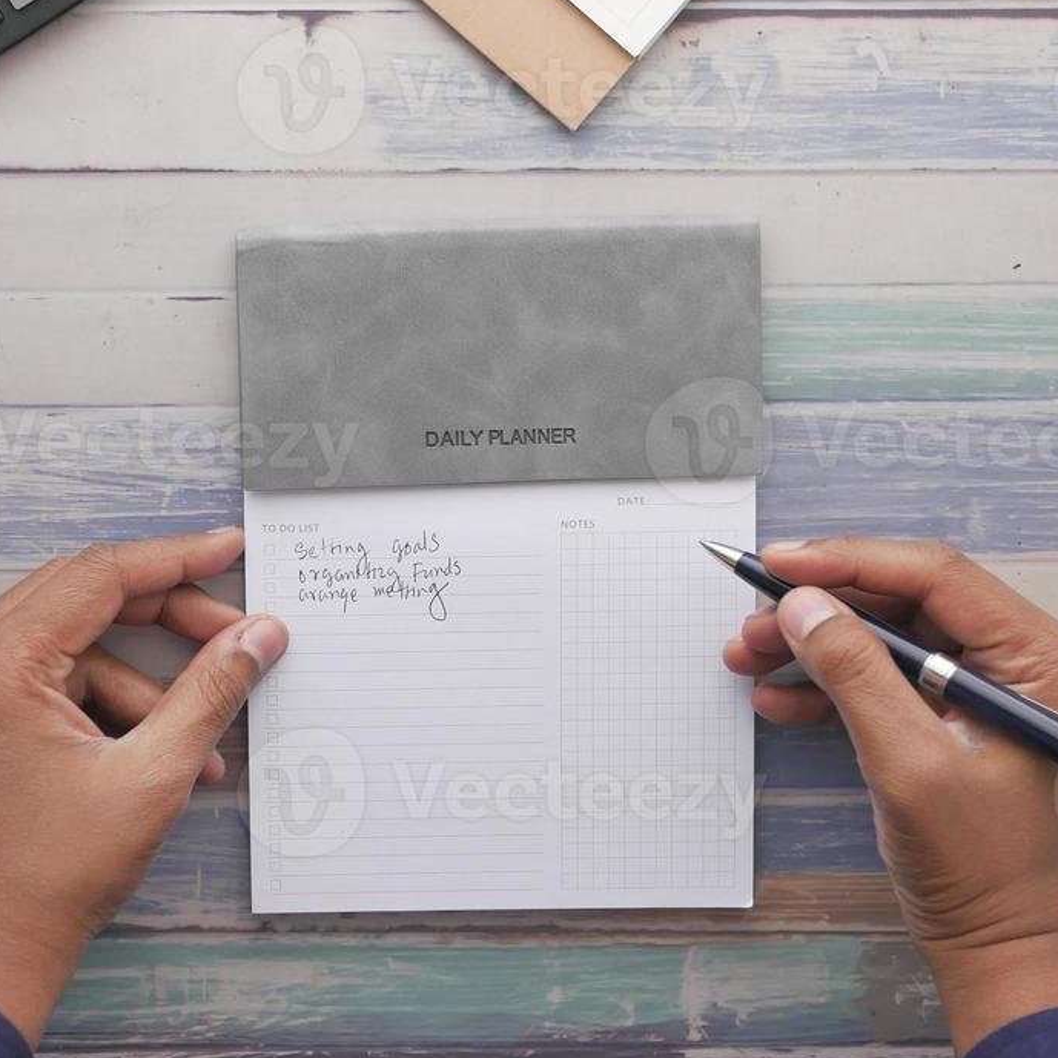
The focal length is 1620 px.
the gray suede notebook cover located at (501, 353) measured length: 15.5 cm.
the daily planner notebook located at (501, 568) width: 14.8 cm.
